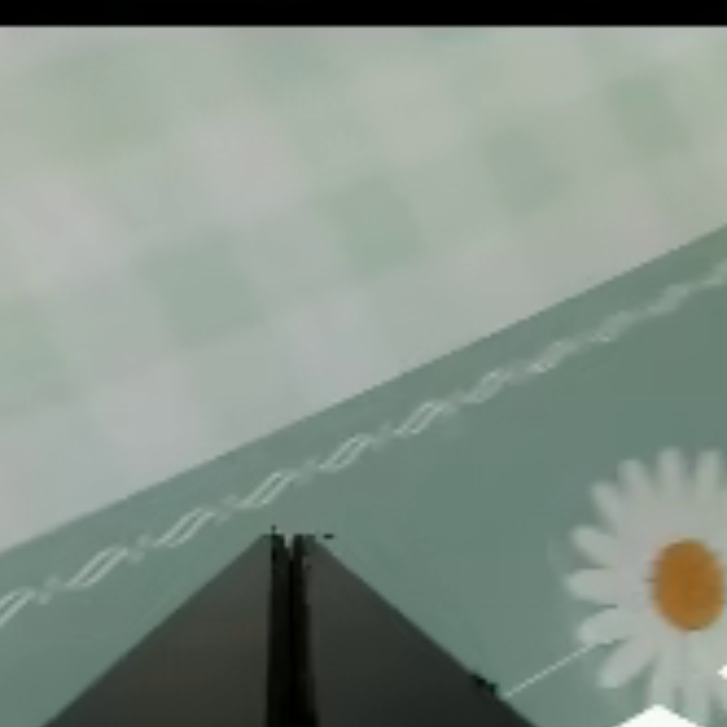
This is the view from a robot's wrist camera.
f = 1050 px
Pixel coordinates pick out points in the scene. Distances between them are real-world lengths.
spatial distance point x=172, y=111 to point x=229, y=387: 10.8cm.
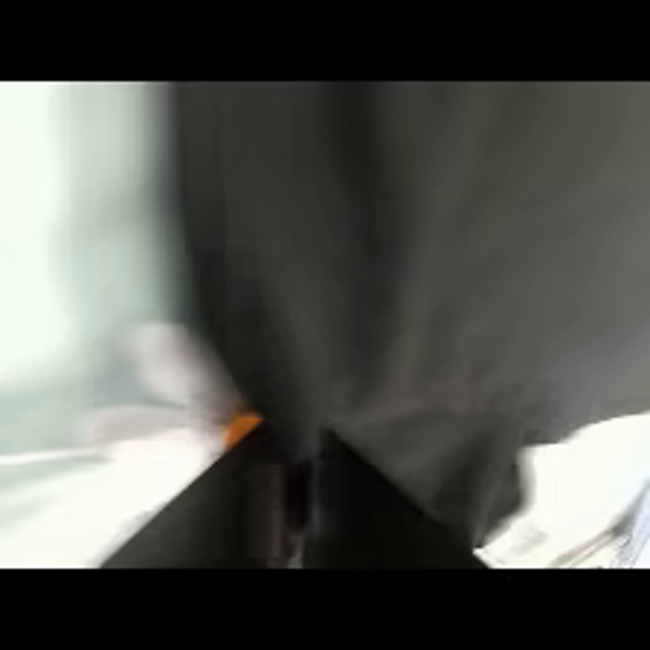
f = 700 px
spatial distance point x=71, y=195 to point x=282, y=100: 4.5cm.
